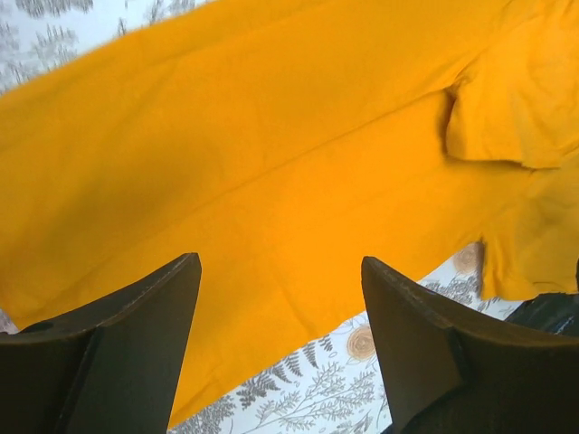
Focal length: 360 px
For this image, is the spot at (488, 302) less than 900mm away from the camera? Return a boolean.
true
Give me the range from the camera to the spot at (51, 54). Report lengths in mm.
about 241mm
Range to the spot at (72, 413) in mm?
about 66mm
